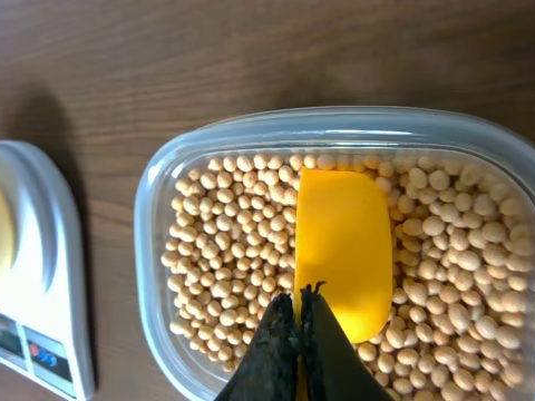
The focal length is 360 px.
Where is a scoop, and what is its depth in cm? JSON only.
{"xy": [342, 235], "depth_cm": 11.3}
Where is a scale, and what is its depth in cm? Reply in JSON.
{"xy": [30, 305], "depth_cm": 30.2}
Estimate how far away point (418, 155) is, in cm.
12.5
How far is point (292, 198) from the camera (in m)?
0.15
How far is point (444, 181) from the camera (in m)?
0.12
